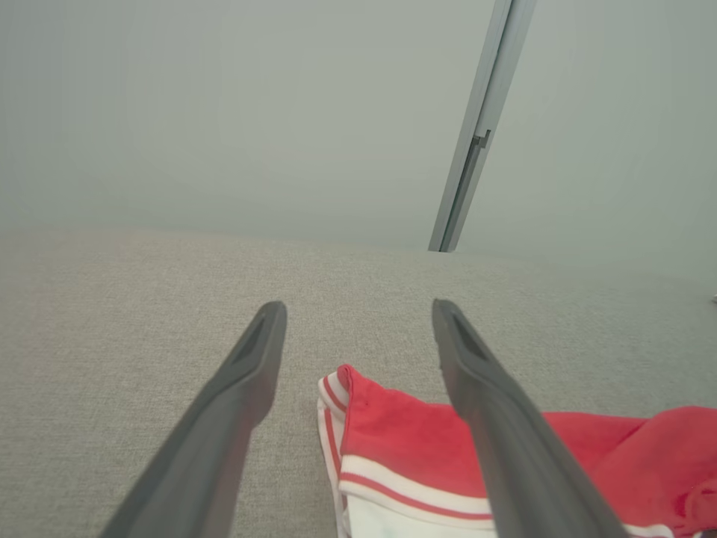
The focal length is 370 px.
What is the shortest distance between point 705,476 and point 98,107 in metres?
0.822

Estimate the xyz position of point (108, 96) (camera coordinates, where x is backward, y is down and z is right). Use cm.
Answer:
(-57.8, -27.1, -39.2)

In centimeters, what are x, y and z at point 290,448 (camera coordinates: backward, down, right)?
(-19.5, 9.9, -3.7)

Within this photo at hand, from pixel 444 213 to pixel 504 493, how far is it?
0.747m

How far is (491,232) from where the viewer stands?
2.680ft

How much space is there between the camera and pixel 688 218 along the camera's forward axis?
2.803ft

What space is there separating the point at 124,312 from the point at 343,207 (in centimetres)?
49.9

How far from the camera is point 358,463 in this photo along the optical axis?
0.167m

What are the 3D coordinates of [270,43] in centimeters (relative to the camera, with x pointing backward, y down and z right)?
(-58.4, -35.4, -13.7)

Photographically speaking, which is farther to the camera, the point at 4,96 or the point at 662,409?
the point at 4,96

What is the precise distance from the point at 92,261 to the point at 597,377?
459mm

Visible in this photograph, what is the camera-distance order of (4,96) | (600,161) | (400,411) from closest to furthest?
(400,411) < (4,96) < (600,161)

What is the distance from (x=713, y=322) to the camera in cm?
42.1

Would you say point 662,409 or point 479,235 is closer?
point 662,409

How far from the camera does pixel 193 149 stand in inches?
24.96

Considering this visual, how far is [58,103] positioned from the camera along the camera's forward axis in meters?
0.569

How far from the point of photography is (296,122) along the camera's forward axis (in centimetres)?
64.2

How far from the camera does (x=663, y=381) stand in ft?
0.954

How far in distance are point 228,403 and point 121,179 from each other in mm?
706

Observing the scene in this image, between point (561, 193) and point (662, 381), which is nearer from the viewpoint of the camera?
point (662, 381)

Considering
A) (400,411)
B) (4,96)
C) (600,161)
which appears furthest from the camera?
(600,161)

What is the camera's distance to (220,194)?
67.6cm

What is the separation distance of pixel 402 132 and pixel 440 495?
0.622m
